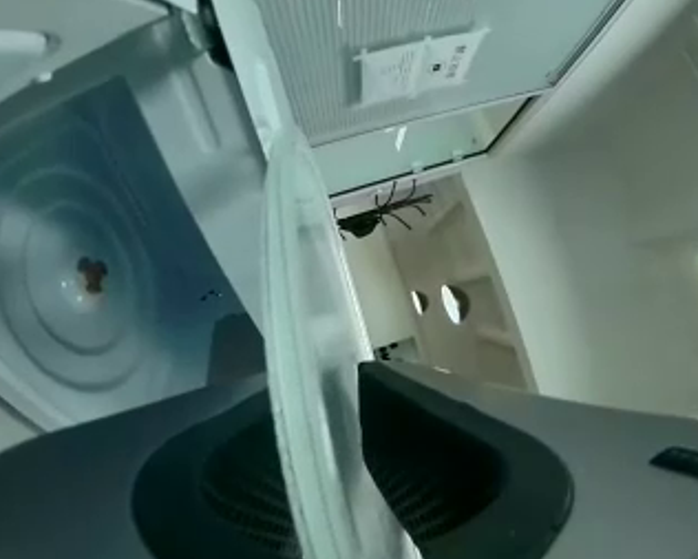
Q: Is the point at (164, 370) less than 23 cm from the camera? Answer yes or no.
A: no
Q: Need depth of the point at (553, 350) from the camera. Give it in centimeters.
A: ~235 cm
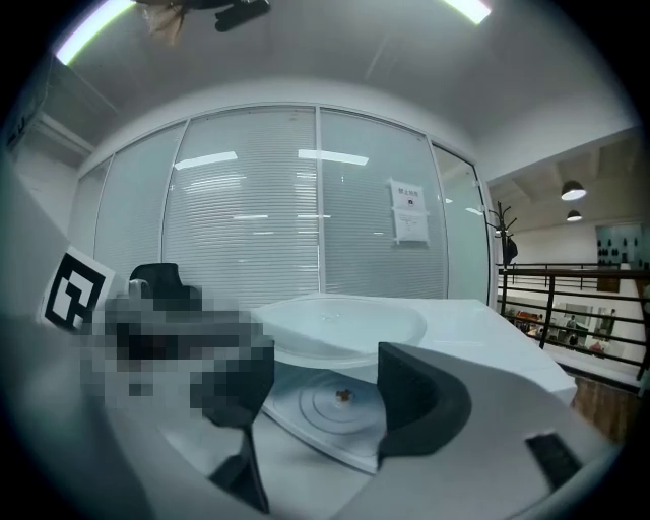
Q: Is the point at (375, 231) less than 200 cm from the camera? Answer yes or no.
A: yes
Q: Need depth of the point at (279, 242) from the camera. Give it in centimeters.
A: ~87 cm
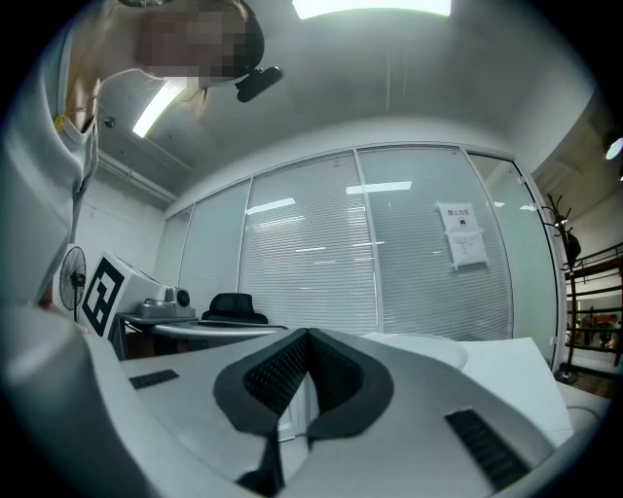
Q: Is the point at (261, 261) less than 50 cm from the camera? Answer yes or no.
A: no
Q: Need depth of the point at (198, 180) from the camera. Give it in centimeters.
A: ~188 cm
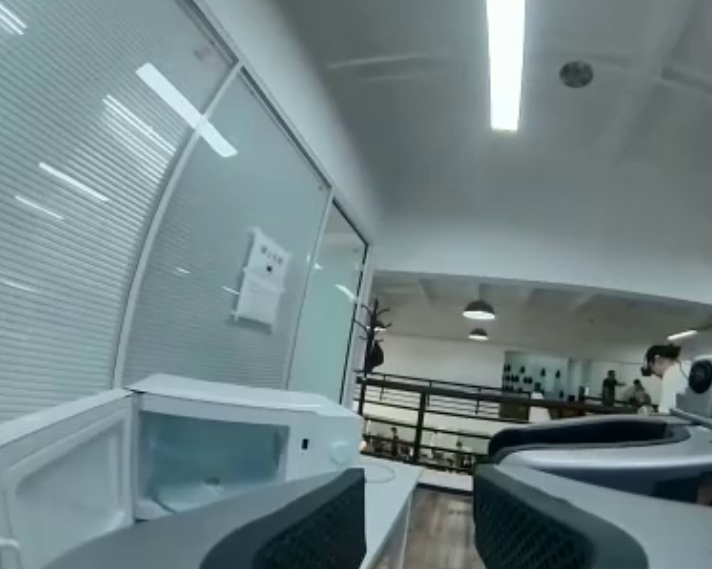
Q: Is the point at (514, 256) less than 470 cm from the camera? Answer yes or no.
A: yes
Q: Need depth of the point at (191, 495) from the camera. Give it in centimeters.
A: ~48 cm
